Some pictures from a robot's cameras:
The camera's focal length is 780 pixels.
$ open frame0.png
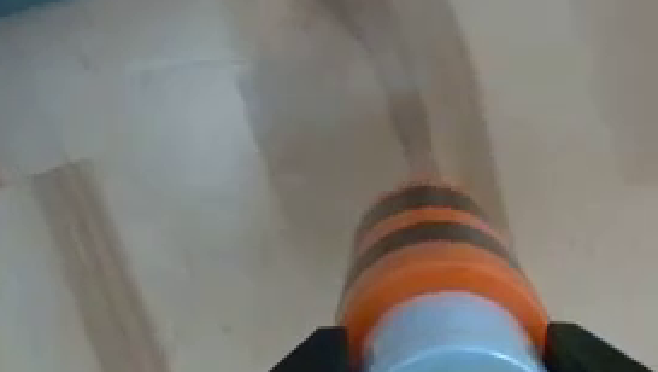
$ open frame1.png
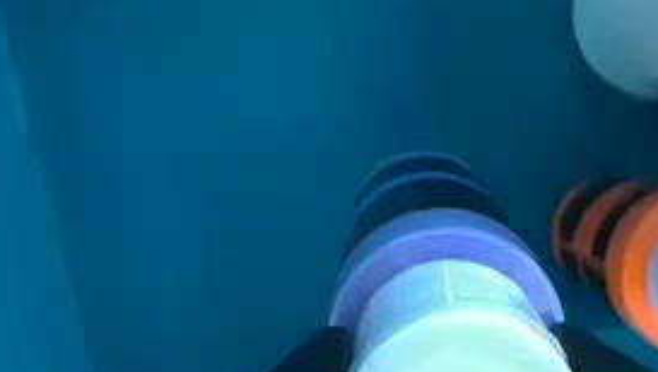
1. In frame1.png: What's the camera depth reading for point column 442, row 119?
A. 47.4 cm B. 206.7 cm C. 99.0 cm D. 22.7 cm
D.
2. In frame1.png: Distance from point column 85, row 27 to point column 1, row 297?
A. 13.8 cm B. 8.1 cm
B.
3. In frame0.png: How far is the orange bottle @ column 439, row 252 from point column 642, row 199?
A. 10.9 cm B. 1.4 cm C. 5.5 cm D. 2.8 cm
A.
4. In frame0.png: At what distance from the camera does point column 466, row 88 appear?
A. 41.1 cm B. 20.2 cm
B.
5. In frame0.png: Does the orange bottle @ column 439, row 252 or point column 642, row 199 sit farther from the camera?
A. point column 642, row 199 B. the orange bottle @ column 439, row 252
A.
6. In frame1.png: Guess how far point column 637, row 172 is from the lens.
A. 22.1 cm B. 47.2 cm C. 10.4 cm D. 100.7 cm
A.
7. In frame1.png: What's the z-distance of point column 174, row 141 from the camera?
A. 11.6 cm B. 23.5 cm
B.
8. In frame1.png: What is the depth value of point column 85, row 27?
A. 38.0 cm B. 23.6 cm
B.
